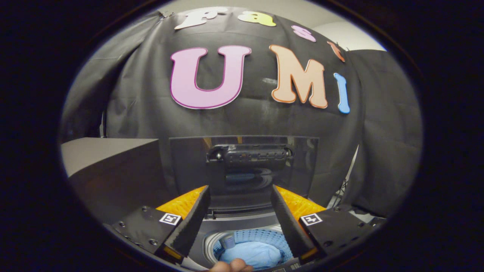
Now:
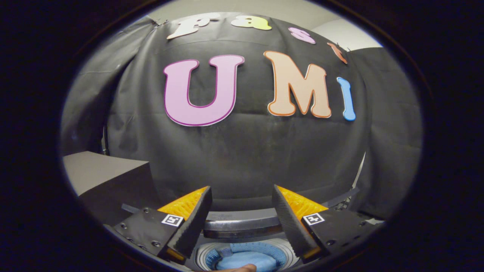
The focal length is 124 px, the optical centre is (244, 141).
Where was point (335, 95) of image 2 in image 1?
[332, 89]
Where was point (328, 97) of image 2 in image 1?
[325, 90]
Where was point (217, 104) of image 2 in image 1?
[224, 89]
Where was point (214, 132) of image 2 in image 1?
[220, 114]
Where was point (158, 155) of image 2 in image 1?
[160, 138]
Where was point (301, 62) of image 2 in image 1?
[302, 56]
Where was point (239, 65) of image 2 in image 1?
[246, 55]
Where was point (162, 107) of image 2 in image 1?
[168, 91]
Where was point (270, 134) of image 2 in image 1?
[272, 119]
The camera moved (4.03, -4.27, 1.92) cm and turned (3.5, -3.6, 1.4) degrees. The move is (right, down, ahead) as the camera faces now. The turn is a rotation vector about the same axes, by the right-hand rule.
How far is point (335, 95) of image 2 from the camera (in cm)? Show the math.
Same point in image 1: (332, 89)
Lens distortion: too large to triangulate
Depth by eye ≈ 46.5 cm
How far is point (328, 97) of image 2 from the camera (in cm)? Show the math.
Same point in image 1: (325, 90)
Lens distortion: too large to triangulate
Depth by eye ≈ 45.3 cm
